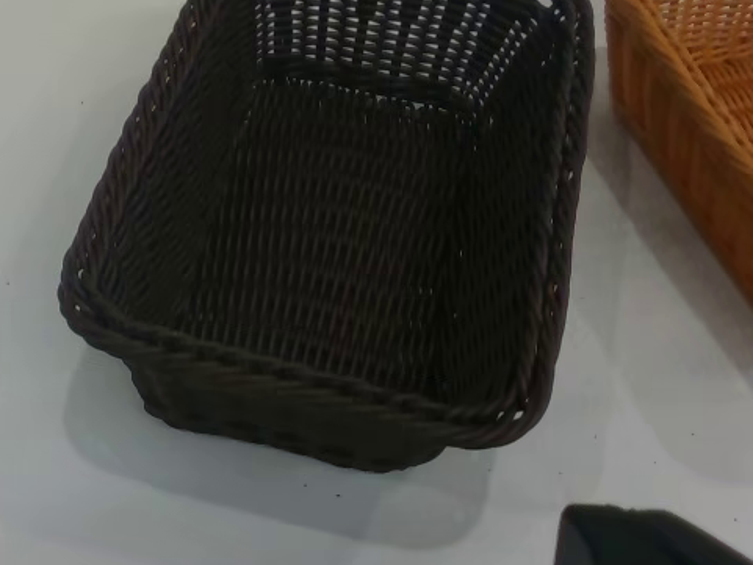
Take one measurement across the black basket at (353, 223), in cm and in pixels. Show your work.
Actual size ≈ 20.8 cm
Edges: (99, 180), (573, 235)
Size in the image = sqrt((573 - 99)^2 + (235 - 180)^2) = 477 px
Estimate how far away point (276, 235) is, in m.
0.526
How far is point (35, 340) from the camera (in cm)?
49.1
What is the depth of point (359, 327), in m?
0.495
